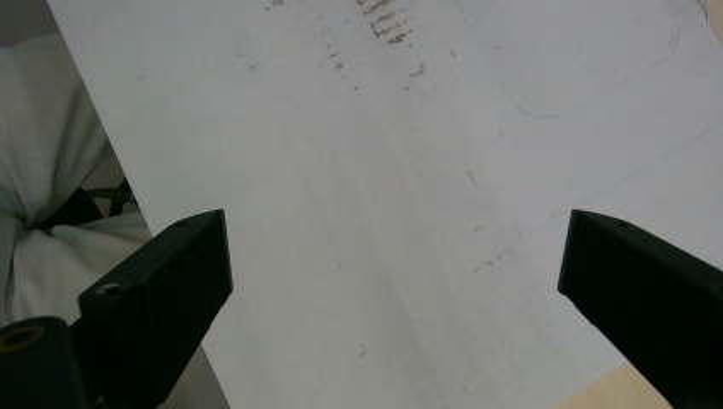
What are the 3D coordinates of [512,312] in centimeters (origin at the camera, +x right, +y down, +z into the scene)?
(11.6, 8.3, 28.2)

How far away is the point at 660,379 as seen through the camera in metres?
0.071

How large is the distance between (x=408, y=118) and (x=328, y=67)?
7.7 cm

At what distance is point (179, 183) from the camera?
279 millimetres

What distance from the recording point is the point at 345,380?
0.877 feet

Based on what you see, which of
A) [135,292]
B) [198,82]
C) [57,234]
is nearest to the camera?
[135,292]

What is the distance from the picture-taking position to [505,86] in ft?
1.009

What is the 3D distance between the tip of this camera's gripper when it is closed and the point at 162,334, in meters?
0.066

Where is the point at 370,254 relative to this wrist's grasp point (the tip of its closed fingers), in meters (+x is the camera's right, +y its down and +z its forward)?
(-0.001, 0.032, 0.169)

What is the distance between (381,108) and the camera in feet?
0.975

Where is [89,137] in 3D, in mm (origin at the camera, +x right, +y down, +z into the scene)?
(-326, -80, 442)

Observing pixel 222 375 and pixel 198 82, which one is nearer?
pixel 222 375

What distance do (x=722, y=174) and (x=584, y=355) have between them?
19.6cm

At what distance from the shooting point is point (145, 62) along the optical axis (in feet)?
0.950

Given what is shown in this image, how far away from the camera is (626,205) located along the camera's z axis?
0.988 ft

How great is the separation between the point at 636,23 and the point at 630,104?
77mm

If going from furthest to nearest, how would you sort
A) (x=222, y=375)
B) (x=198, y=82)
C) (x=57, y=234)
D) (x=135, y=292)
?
1. (x=57, y=234)
2. (x=198, y=82)
3. (x=222, y=375)
4. (x=135, y=292)

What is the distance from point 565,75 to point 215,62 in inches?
11.40

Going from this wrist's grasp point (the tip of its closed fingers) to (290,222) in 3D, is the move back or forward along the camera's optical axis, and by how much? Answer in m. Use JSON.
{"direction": "forward", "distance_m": 0.168}

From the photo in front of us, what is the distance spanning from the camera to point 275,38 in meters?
0.299

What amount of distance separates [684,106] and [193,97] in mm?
411

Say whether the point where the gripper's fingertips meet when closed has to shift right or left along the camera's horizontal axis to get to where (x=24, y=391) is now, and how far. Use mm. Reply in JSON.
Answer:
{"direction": "left", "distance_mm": 52}

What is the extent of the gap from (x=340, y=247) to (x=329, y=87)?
128mm

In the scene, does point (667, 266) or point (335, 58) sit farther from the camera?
point (335, 58)

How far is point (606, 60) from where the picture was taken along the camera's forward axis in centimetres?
31.8

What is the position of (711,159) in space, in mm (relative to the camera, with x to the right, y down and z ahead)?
(297, -38, 312)

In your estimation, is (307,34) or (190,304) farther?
(307,34)
